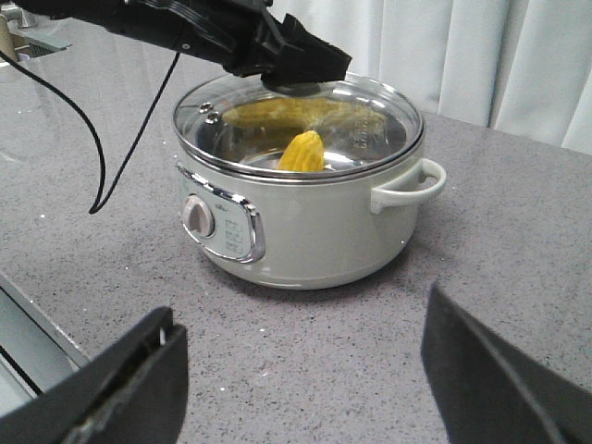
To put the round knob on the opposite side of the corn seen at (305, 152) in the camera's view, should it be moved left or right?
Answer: Right.
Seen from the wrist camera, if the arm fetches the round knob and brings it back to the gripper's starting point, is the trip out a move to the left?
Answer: Yes.
